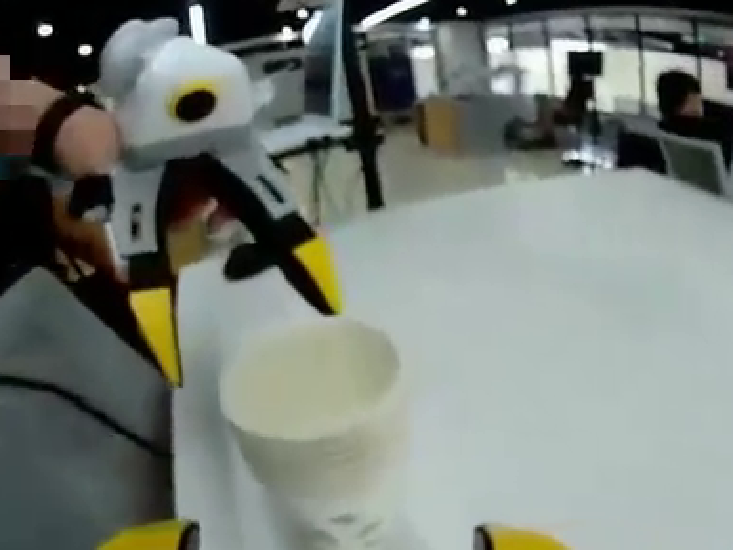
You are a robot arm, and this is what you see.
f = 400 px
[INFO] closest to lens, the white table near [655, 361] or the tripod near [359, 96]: white table
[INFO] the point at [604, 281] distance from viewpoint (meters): 0.415
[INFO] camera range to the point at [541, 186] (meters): 0.790
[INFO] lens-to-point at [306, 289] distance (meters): 0.223
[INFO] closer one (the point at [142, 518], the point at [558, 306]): point at [142, 518]
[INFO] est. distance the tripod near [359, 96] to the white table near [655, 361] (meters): 0.687
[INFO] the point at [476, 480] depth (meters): 0.216
